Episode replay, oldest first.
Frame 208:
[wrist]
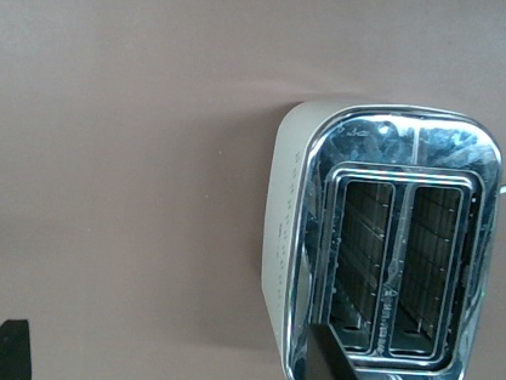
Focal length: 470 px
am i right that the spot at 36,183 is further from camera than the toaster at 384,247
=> yes
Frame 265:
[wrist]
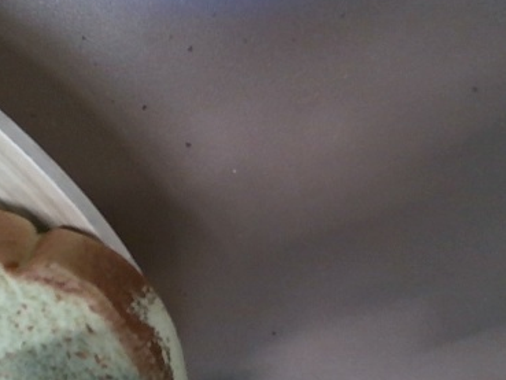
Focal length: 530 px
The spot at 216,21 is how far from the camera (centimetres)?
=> 15.7
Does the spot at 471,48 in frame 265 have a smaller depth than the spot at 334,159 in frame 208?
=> yes
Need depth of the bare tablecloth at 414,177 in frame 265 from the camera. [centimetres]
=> 17.3
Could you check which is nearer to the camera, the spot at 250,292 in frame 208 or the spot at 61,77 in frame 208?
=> spot at 61,77 in frame 208
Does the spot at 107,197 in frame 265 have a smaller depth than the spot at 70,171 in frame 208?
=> yes
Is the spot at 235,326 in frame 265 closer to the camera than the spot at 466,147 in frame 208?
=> yes
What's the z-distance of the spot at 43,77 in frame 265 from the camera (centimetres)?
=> 16.3
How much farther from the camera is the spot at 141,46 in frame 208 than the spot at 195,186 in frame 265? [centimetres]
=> 31.8
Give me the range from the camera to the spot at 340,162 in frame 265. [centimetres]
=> 17.1
